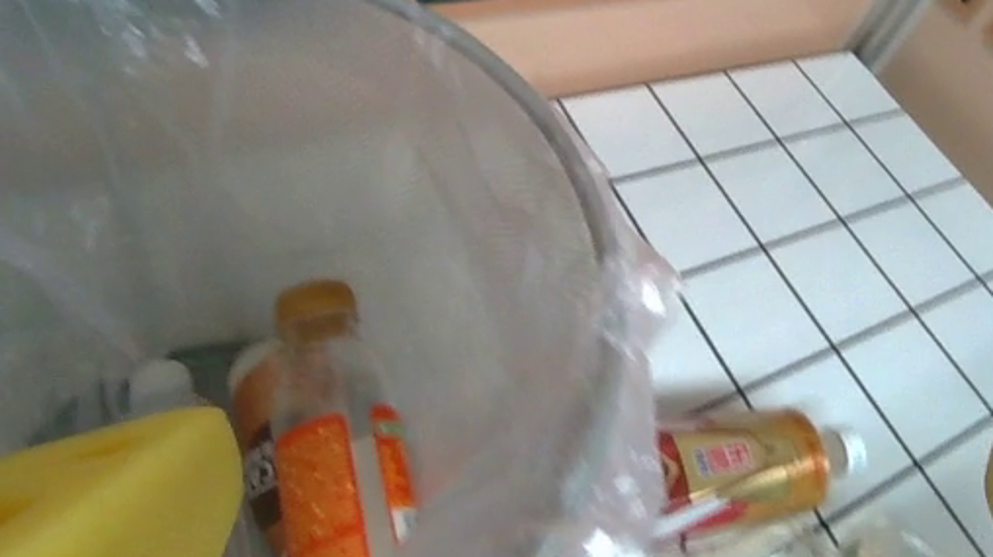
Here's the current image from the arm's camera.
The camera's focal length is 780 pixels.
Which direction along each gripper axis, and how far, to get the fingertips on the orange-label bottle at 321,505, in cm? left 12.3, down 20.5 and forward 16.1
